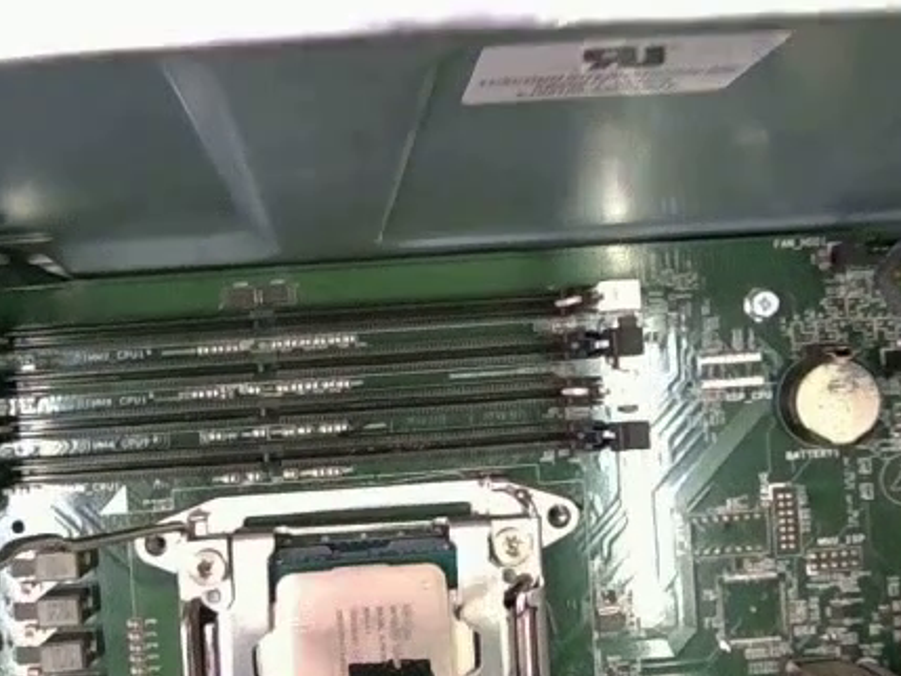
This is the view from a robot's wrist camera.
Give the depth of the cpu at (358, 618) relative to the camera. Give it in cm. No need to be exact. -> 19
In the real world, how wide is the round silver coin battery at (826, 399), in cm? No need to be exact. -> 2
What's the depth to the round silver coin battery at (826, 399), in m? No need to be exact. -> 0.19
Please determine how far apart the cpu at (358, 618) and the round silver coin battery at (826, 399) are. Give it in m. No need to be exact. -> 0.12
